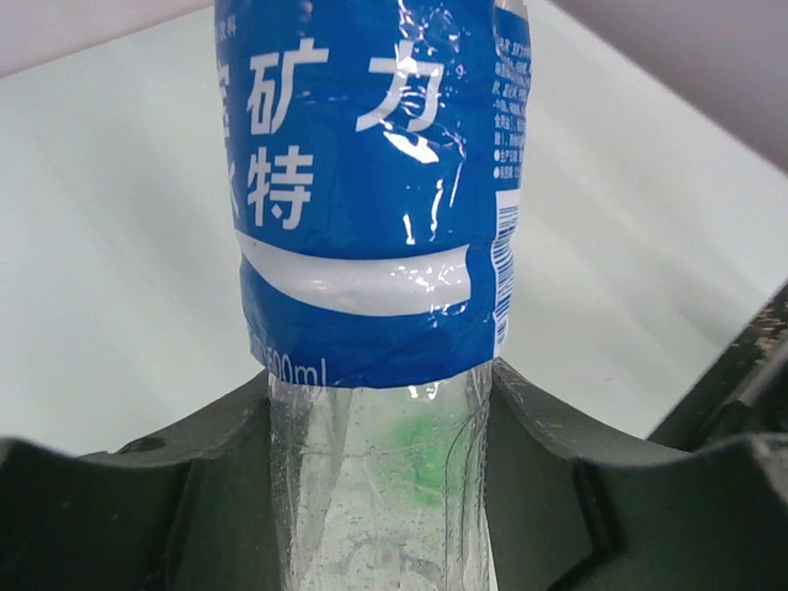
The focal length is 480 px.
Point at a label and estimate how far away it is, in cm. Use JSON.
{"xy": [373, 117], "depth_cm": 7.5}
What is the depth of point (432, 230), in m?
0.080
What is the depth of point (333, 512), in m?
0.100
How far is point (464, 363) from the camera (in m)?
0.088
